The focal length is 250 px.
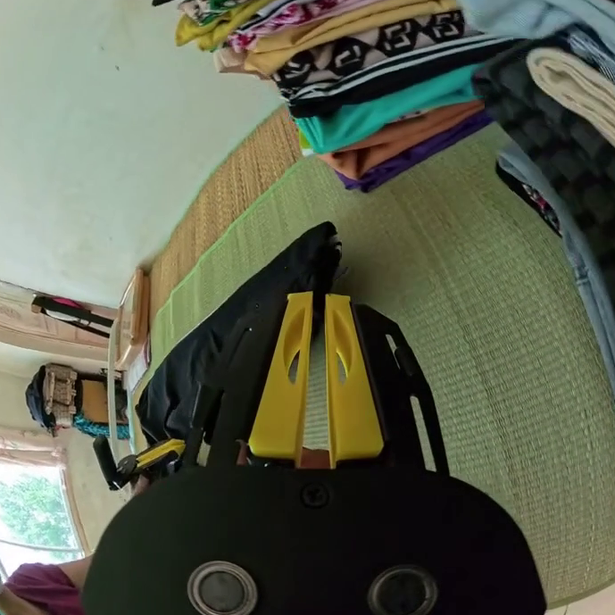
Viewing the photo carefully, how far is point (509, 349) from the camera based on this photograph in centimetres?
21.9

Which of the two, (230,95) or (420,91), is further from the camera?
(230,95)

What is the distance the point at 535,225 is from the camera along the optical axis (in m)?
0.211

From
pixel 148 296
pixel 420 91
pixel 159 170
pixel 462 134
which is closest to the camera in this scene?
pixel 420 91

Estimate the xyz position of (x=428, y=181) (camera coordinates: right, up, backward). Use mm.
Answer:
(176, 184, -314)

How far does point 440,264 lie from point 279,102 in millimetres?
743

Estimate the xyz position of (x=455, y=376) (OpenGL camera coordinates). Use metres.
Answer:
(0.171, -0.080, -0.254)

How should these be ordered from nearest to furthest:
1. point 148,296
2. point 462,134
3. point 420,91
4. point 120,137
point 420,91 → point 462,134 → point 120,137 → point 148,296

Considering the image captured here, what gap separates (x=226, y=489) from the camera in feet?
0.151

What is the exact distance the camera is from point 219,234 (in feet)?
2.265

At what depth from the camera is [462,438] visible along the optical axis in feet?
0.760

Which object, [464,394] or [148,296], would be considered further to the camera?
[148,296]

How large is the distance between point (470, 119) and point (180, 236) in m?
1.003

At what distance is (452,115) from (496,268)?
0.228m

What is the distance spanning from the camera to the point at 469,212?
270 mm

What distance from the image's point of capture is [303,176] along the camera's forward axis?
19.42 inches

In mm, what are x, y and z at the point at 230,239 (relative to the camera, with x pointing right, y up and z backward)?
(-207, 181, -641)

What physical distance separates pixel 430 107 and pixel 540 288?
0.260 meters

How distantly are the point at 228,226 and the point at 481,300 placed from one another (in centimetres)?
62.9

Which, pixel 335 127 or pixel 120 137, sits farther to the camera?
pixel 120 137

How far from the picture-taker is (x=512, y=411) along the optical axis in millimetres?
202

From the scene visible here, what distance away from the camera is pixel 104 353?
2.119 meters

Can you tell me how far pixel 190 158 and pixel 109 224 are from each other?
1.618 feet
